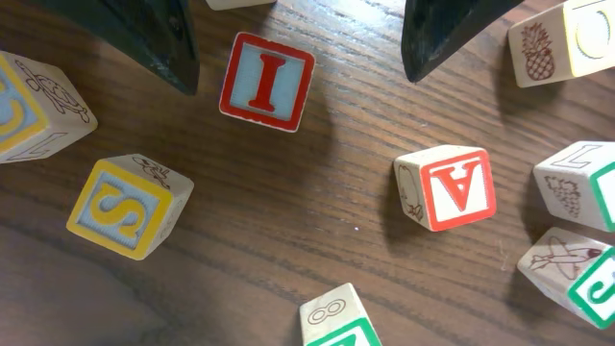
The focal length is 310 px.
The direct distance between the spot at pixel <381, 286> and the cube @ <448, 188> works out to 6.7cm.
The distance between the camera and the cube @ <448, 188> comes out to 12.5cm.
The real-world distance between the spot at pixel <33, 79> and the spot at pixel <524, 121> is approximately 21.1cm.
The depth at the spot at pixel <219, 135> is 14.2cm.
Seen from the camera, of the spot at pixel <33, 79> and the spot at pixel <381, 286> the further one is the spot at pixel <381, 286>.
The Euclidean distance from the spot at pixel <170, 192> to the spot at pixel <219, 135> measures 3.7cm.
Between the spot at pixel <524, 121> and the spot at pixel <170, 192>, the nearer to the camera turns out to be the spot at pixel <170, 192>.
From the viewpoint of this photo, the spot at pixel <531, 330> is 17.4cm away.
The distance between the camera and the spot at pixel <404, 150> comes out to 15.2cm.
